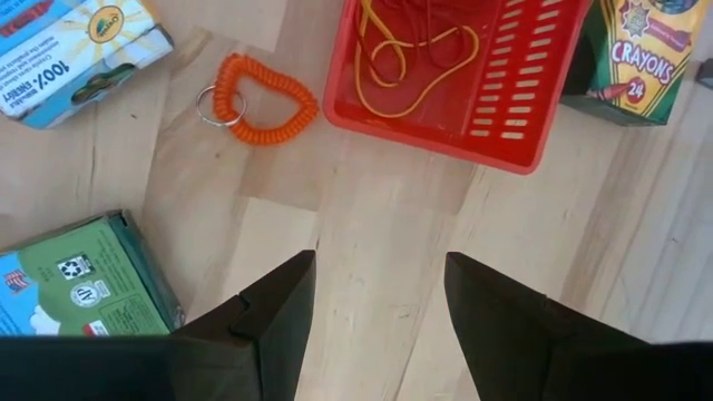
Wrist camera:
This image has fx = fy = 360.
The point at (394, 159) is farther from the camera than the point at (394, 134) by 6 centimeters.
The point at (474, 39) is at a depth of 22 centimeters.
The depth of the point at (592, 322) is 6 centimeters.
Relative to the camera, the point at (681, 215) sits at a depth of 30 centimeters.
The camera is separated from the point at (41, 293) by 16 centimeters.
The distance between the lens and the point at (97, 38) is 15 centimeters.
